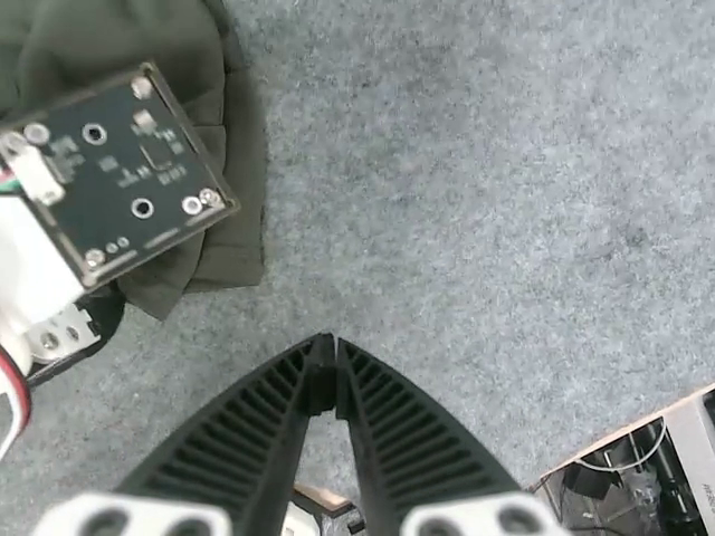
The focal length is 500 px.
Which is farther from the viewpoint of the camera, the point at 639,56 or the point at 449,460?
the point at 639,56

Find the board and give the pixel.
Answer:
(113,190)

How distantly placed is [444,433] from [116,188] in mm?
86

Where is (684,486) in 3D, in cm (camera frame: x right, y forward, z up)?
(64.7, 103.1, -44.7)

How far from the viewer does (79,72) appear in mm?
230

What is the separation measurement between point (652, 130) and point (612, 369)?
0.446 ft

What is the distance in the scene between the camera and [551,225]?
0.908ft

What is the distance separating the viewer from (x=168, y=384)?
9.96 inches

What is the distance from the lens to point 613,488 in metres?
1.074

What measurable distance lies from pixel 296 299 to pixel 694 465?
1075 mm

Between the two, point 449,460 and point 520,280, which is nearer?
point 449,460

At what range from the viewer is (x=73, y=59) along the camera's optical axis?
22.8 centimetres

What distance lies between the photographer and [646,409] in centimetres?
29.4

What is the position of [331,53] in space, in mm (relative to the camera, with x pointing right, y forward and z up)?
(-19, 252, 108)

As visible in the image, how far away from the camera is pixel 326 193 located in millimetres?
257

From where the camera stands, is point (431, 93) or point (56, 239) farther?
point (431, 93)

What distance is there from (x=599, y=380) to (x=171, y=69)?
0.279 meters

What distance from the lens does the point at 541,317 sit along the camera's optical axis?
0.919 ft
